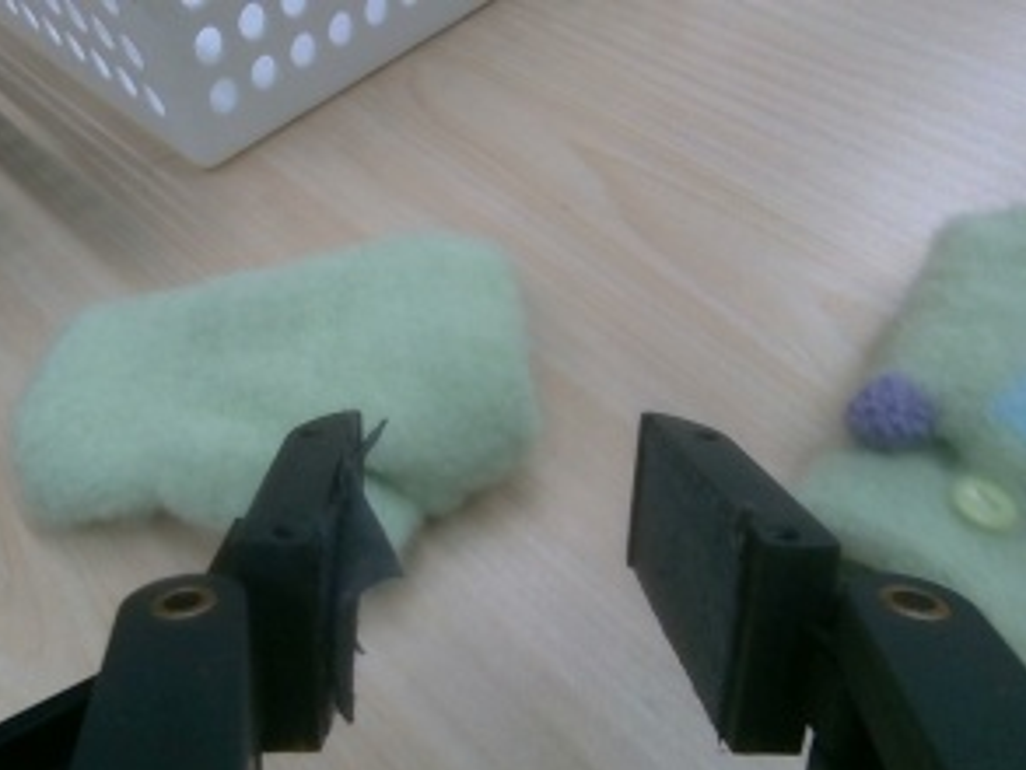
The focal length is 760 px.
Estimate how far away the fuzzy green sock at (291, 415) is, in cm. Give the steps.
Real size ≈ 11.1 cm
Edge pixels: (19, 477), (528, 362)
Apparent size = √((528 - 19)² + (477 - 362)²) = 522 px
Depth = focal length × real size / apparent size = 760 × 11.1 / 522 = 16.2 cm
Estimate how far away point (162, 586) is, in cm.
7.1
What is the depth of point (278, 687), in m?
0.073
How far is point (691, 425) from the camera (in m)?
0.094
